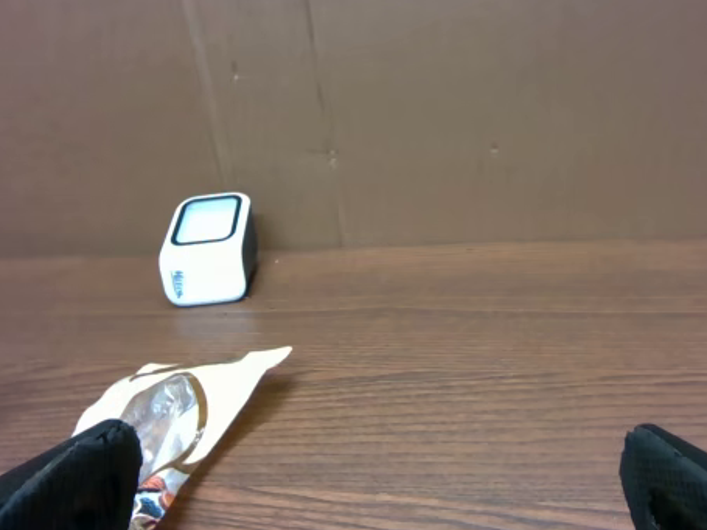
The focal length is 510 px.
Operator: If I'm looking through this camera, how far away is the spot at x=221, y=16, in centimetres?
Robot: 56.6 centimetres
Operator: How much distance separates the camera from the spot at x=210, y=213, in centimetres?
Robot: 58.3 centimetres
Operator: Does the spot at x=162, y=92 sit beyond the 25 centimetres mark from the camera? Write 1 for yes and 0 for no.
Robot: 1
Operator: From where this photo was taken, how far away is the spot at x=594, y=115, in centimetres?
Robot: 51.9 centimetres
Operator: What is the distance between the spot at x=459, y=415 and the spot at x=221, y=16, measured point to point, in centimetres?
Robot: 49.1 centimetres
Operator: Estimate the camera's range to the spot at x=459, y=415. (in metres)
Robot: 0.352 metres
